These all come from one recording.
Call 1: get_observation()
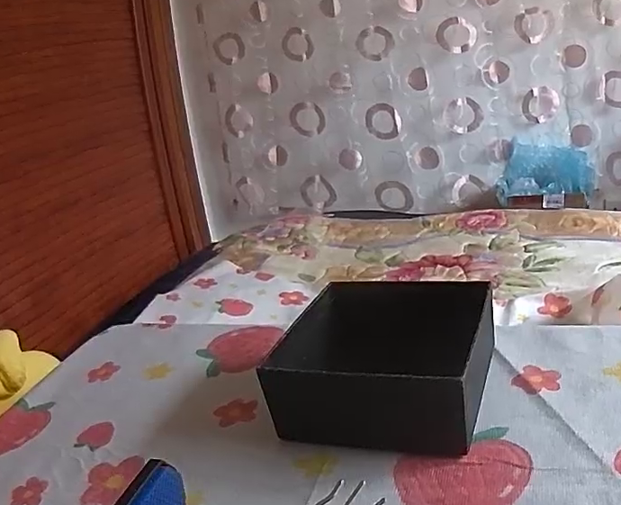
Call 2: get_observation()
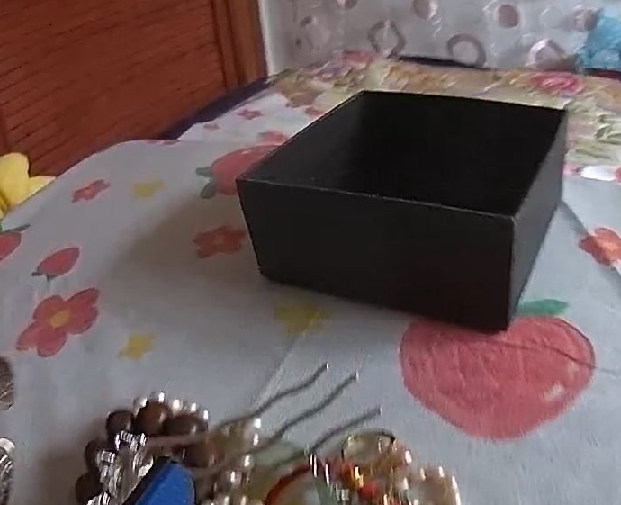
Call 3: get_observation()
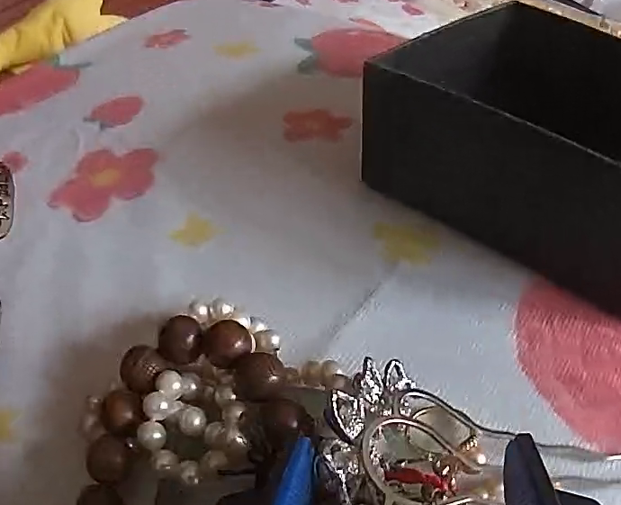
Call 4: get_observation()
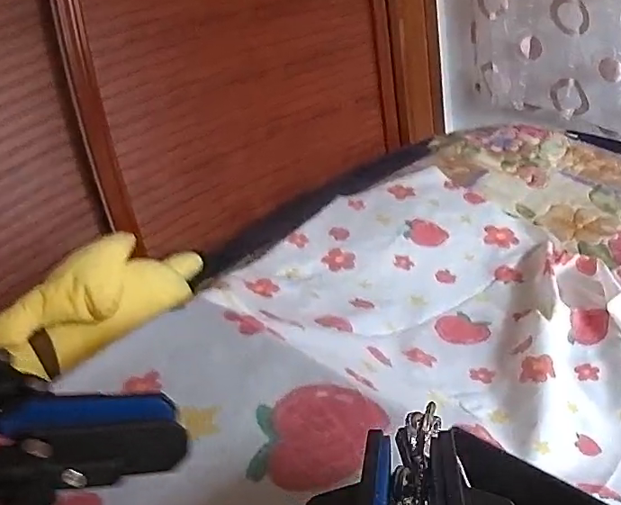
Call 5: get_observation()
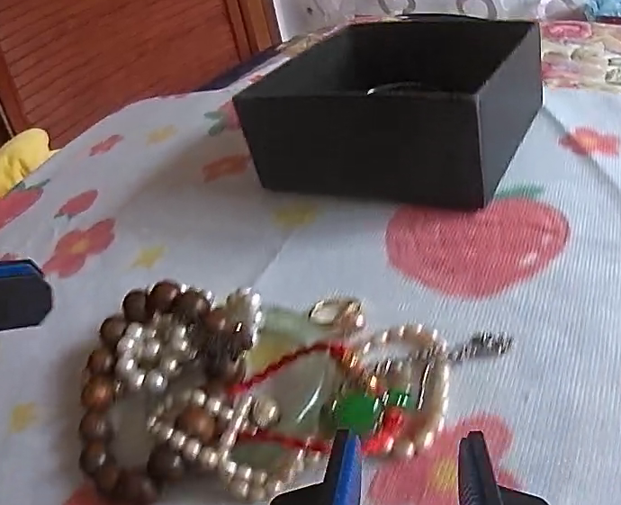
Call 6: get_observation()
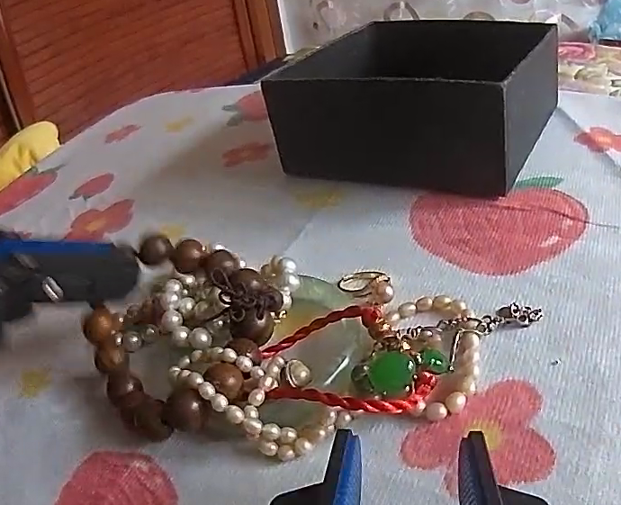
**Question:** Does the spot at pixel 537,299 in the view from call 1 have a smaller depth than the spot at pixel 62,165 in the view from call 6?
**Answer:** No

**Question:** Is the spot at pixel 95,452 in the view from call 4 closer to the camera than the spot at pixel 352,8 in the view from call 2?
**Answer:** Yes

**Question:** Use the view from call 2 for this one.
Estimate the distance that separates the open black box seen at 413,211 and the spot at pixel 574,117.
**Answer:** 106.3 centimeters

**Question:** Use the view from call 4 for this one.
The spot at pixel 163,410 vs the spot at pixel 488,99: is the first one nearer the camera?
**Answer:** Yes

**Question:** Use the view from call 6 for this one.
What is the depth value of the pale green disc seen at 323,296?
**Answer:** 20.8 centimeters

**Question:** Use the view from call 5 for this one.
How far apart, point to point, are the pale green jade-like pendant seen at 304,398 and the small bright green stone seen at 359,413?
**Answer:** 2.4 centimeters

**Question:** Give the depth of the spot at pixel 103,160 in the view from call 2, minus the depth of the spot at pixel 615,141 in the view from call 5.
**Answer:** 22.0 centimeters

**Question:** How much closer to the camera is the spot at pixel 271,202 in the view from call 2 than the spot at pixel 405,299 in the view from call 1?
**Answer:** 16.4 centimeters

